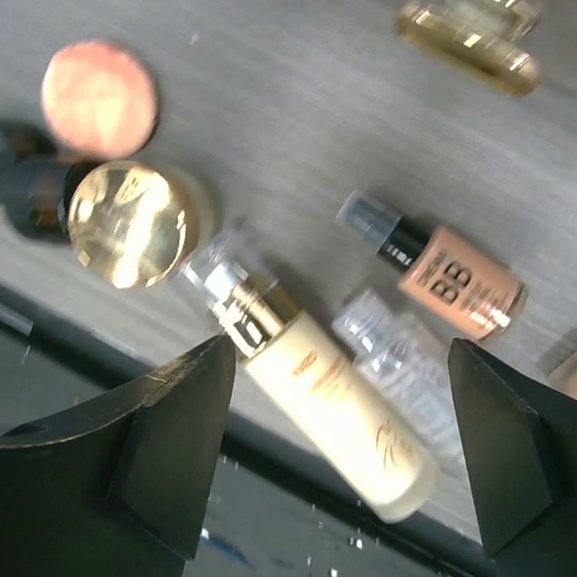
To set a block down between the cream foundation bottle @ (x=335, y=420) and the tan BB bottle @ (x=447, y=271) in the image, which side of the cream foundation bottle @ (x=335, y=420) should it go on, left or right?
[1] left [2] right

2

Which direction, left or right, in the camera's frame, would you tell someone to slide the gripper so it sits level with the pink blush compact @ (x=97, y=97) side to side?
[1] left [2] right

1

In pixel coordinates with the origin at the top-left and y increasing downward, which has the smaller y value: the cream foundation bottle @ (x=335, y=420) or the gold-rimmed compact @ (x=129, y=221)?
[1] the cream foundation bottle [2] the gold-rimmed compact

2

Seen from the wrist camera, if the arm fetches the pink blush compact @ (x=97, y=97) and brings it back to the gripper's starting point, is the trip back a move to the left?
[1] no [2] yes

1

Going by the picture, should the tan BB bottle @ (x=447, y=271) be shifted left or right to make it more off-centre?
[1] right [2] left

1

